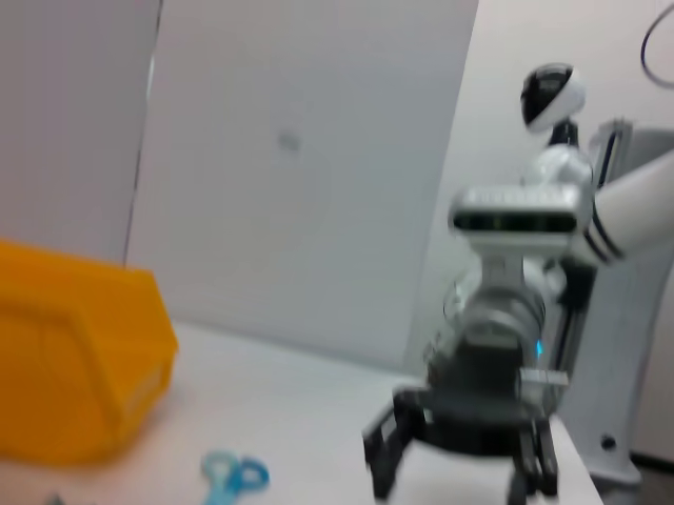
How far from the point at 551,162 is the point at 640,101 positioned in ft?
2.434

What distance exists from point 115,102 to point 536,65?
2.035 meters

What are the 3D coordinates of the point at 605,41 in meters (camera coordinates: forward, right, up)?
(2.415, 1.024, 0.798)

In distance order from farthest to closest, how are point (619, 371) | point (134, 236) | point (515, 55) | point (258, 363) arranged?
1. point (515, 55)
2. point (619, 371)
3. point (134, 236)
4. point (258, 363)

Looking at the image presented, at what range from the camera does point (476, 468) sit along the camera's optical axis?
59.6 centimetres

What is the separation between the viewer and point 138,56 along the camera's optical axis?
818 millimetres

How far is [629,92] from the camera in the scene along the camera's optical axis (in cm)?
242.8

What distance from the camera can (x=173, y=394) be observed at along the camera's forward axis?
63.0 cm

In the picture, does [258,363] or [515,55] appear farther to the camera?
[515,55]

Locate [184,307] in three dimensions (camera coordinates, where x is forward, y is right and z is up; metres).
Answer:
(0.886, -0.200, -0.073)

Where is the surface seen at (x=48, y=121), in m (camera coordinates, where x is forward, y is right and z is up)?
(0.684, -0.296, 0.141)

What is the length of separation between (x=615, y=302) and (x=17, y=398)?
1.927 metres

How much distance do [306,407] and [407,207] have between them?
30.7cm

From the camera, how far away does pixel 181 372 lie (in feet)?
2.263

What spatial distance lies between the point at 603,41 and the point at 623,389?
50.54 inches

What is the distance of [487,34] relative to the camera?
2460 mm

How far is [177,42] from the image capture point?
0.843 metres

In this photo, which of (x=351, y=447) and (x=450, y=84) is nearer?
(x=351, y=447)

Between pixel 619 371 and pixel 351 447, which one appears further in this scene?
pixel 619 371

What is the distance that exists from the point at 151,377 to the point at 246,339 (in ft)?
1.152

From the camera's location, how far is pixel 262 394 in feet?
2.215

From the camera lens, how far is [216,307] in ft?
2.890

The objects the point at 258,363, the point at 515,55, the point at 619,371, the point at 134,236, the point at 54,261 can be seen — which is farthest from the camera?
the point at 515,55
